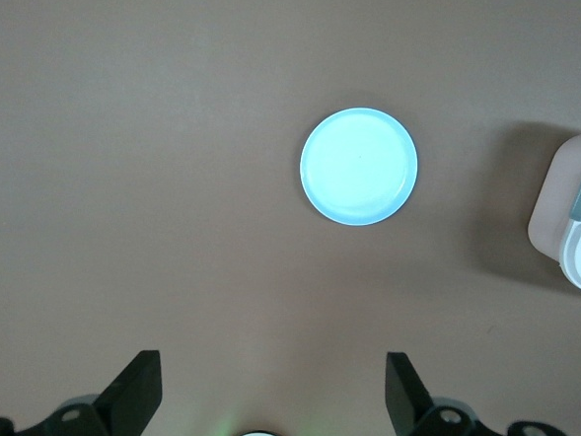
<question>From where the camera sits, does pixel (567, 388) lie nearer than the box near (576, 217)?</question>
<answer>no</answer>
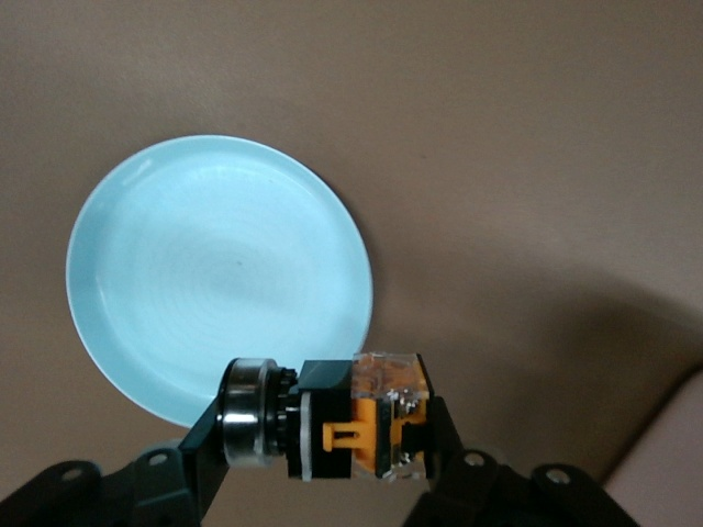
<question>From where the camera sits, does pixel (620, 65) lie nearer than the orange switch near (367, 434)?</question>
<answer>no</answer>
